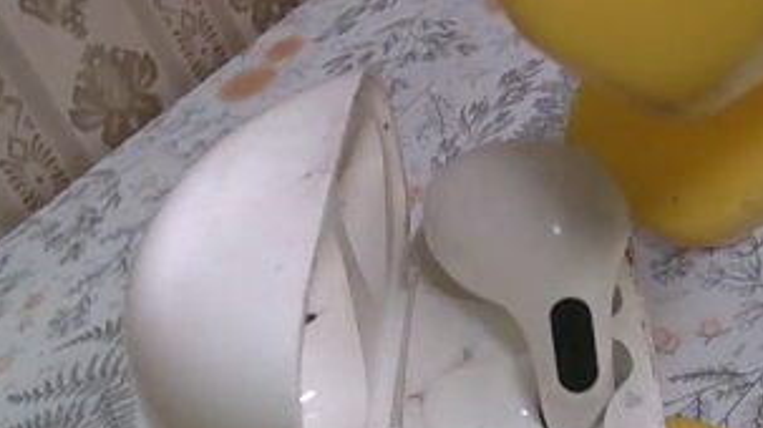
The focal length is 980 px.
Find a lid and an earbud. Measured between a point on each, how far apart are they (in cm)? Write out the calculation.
Lid: at (265, 318), depth ≈ 6.3 cm
Earbud: at (530, 222), depth ≈ 7.7 cm
Offset across the image ≈ 1.8 cm
Depth offset = 7.7 - 6.3 = 1.4 cm
Distance = sqrt(offset across the image^2 + depth offset^2) = sqrt(1.8^2 + 1.4^2) = 2.3 cm
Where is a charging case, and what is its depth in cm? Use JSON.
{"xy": [328, 386], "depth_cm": 6.5}
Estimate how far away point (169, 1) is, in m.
0.654
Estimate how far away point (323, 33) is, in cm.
67.3
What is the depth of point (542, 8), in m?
0.054
